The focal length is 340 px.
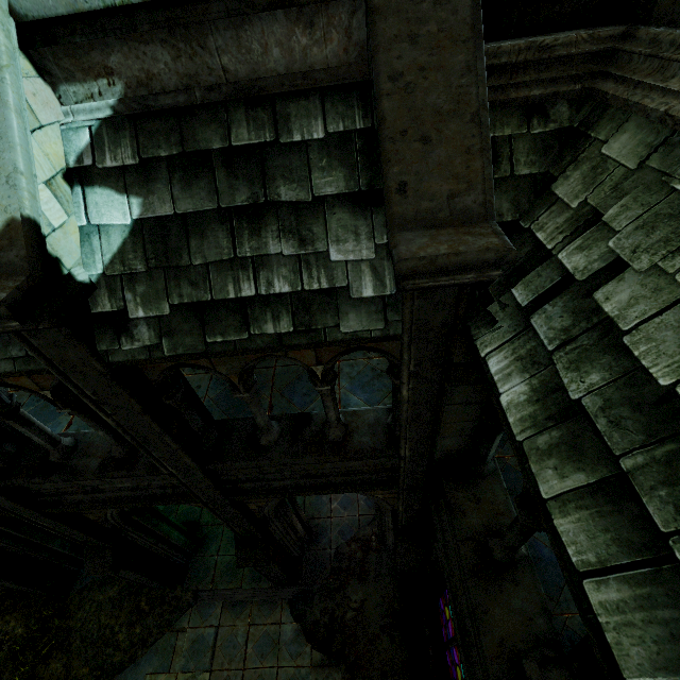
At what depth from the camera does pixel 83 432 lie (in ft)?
17.8

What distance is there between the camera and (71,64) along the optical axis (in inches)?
109

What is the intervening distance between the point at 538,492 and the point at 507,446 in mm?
3891

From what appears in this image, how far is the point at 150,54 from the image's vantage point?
2.75 metres

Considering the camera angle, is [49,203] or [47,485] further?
[47,485]

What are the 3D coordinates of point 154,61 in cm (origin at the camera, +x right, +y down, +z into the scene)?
(-151, -228, 278)

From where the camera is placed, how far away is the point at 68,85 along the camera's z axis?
2.88 metres

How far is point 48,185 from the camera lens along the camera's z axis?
2.77 metres

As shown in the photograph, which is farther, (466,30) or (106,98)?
(106,98)

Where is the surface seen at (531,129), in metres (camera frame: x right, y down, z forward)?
(1.55, -1.70, 2.74)

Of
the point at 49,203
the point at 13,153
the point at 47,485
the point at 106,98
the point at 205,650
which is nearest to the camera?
the point at 13,153

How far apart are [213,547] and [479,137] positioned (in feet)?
37.3

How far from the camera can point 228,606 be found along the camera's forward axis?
8.89 m

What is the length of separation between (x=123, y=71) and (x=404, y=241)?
280cm

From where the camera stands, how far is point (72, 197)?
2994mm

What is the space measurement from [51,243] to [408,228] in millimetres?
2832

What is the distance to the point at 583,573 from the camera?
1588 mm

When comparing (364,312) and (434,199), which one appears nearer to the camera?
(434,199)

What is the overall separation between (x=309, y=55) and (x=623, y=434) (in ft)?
11.2

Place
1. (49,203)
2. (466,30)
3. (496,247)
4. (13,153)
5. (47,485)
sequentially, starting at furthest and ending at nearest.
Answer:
(47,485)
(49,203)
(13,153)
(466,30)
(496,247)

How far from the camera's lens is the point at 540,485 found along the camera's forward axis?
191cm

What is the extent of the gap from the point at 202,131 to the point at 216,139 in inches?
5.6

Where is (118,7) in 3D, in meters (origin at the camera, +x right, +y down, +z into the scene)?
(-1.60, -2.40, 2.46)
